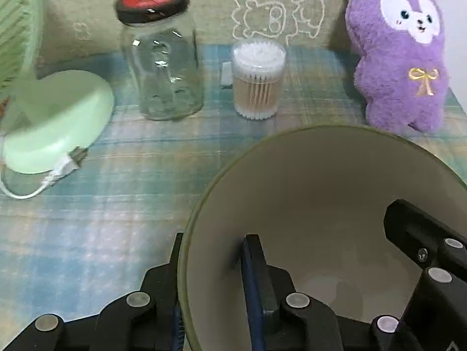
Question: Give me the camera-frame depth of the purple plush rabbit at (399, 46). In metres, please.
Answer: Around 0.261 m.

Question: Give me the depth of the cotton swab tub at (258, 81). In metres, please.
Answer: Around 0.287 m.

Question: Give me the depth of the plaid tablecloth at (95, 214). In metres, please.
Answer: Around 0.272 m.

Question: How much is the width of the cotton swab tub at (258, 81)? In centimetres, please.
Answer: 5.1 cm, roughly.

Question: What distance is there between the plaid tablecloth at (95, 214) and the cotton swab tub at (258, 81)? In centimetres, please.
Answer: About 20.5 cm.

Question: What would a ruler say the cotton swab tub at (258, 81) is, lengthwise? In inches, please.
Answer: It comes to about 3.5 in.

